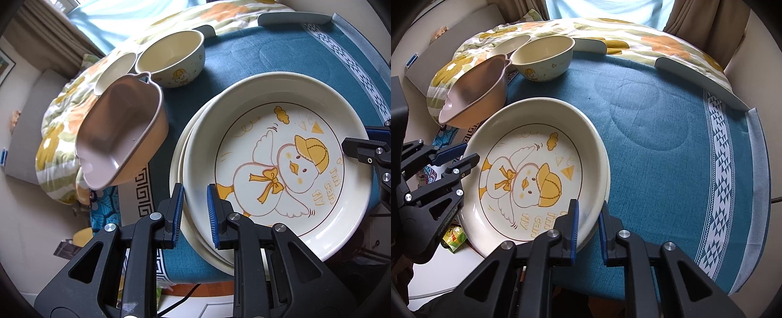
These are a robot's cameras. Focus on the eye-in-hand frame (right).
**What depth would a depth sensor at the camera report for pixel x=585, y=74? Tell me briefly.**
Depth: 9.0 inches.

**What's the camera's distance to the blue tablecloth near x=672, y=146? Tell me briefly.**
Roughly 7.0 inches.

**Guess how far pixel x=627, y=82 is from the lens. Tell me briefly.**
It's 8.6 inches away.

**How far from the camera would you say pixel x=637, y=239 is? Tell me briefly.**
I'd estimate 2.8 inches.

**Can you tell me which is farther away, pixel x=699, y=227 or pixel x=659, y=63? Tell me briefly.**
It would be pixel x=659, y=63.

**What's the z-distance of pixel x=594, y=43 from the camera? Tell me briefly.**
It's 9.0 inches away.

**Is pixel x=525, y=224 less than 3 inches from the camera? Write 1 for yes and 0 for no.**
0

